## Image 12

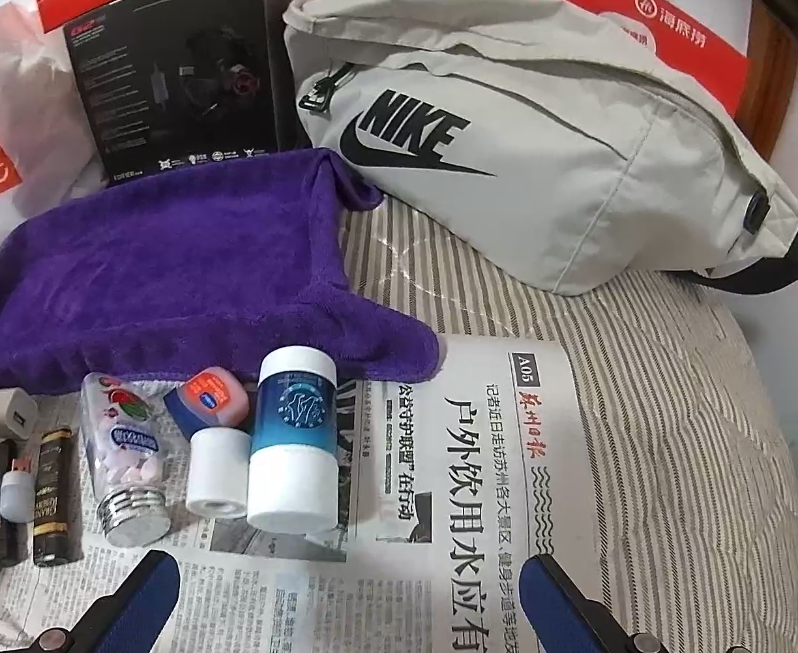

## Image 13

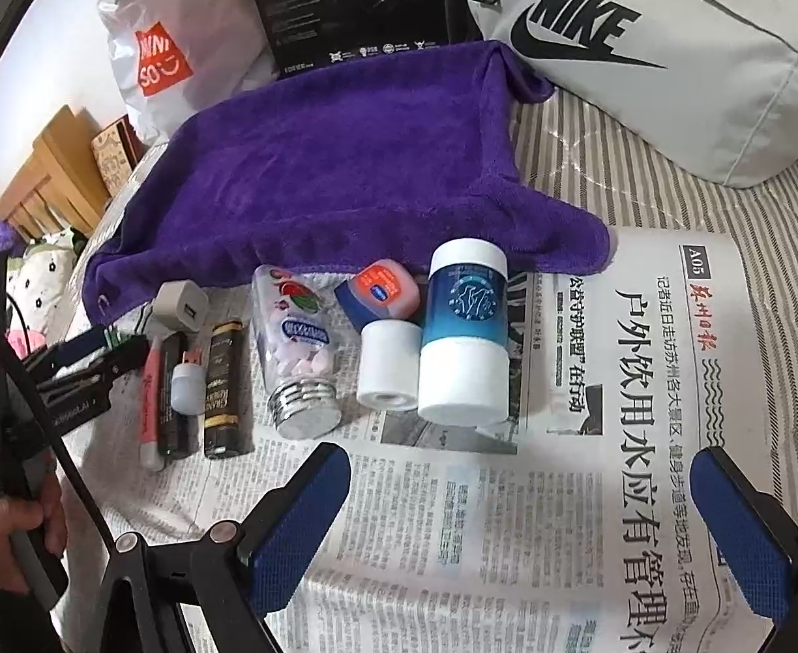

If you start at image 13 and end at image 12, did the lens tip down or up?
up
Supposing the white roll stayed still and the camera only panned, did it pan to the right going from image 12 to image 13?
no
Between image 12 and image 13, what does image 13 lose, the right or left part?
right
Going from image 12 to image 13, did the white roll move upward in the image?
yes
